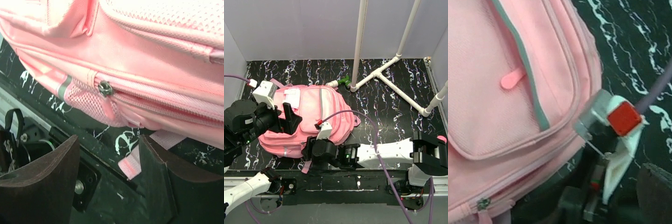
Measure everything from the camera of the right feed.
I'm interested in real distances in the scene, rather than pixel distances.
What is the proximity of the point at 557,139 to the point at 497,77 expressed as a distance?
9.1 cm

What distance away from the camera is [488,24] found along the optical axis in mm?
364

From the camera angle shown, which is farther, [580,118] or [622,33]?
[622,33]

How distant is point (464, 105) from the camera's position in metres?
0.34

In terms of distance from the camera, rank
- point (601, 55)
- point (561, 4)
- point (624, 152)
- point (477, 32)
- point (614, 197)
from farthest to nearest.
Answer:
point (601, 55) → point (561, 4) → point (477, 32) → point (614, 197) → point (624, 152)

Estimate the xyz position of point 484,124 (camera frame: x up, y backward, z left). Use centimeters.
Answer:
(-1.2, -34.4, 7.2)

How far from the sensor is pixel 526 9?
37.8 cm

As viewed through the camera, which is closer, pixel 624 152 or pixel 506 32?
pixel 624 152

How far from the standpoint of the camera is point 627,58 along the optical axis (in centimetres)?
60.5

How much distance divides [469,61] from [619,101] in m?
0.16

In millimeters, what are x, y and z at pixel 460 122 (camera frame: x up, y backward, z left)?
(-9, -334, 93)

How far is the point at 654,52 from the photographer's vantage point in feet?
2.05

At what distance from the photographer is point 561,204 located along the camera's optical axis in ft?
0.88

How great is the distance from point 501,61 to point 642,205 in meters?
0.25

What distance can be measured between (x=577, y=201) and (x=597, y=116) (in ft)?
0.21

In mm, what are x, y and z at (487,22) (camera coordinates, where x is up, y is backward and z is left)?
(89, -364, 73)

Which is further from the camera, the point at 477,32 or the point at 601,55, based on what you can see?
the point at 601,55

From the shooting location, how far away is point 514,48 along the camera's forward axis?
1.204 ft

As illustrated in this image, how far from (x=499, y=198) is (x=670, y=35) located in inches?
17.07

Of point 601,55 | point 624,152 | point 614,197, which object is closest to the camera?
point 624,152

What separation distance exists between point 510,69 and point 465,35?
0.06 m

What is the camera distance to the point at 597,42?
59.5 cm

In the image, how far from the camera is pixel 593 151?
12.49 inches
